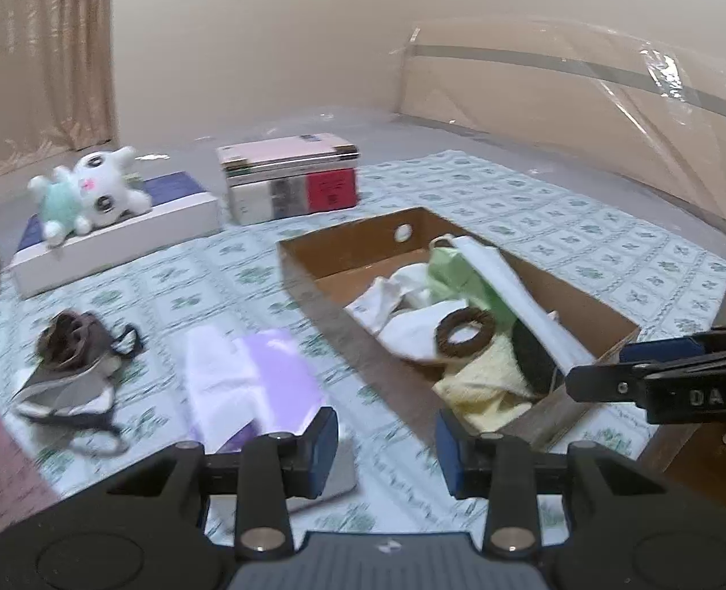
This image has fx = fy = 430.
| depth order the plastic-wrapped headboard at x=599, y=121 vs the surface at x=158, y=134 - farther | the surface at x=158, y=134 |
| d_depth(the flat white box at x=125, y=240, the grey garment at x=73, y=363) | 25 cm |
| depth to the plush toy at x=94, y=187 | 53 cm |
| estimated depth of the surface at x=324, y=264 | 52 cm |
| the surface at x=622, y=50/the surface at x=172, y=24 farther from lens | the surface at x=172, y=24 |
